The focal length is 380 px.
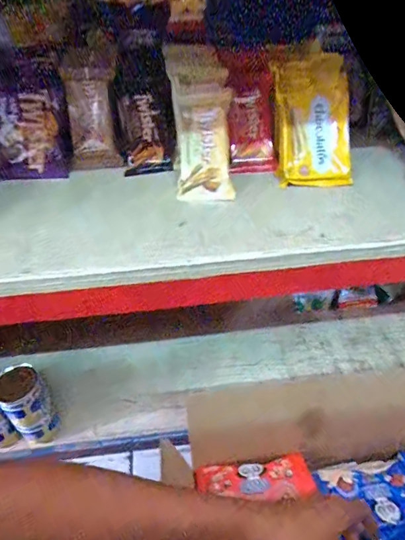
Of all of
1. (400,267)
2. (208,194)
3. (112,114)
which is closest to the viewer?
(208,194)

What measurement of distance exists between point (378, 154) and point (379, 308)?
42.6 centimetres

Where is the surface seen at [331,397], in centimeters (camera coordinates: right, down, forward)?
(18.1, 17.8, 53.4)

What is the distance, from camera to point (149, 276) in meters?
0.416

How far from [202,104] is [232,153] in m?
0.084

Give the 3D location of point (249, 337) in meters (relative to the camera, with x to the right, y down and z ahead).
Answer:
(0.108, 0.155, 0.881)

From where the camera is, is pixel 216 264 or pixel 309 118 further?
pixel 309 118

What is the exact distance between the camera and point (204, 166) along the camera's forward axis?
505 millimetres

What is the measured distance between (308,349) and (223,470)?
388 mm

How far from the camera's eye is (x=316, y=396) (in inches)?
21.21

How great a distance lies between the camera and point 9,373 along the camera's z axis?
650 millimetres

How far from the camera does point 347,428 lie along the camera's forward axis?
0.541 meters

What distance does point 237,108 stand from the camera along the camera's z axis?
549mm

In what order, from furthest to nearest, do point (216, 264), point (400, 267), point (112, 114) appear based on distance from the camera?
point (400, 267), point (112, 114), point (216, 264)

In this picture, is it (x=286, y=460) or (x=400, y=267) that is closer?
(x=286, y=460)

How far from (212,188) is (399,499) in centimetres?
49.3

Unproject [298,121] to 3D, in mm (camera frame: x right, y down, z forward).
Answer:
(130, -201, 517)

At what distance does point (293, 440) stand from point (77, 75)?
60.1cm

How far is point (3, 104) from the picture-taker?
51.8cm

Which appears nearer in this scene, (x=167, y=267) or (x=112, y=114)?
(x=167, y=267)

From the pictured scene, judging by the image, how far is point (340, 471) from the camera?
1.821ft

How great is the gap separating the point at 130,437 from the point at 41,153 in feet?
1.703

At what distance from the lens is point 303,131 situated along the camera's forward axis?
0.518 m
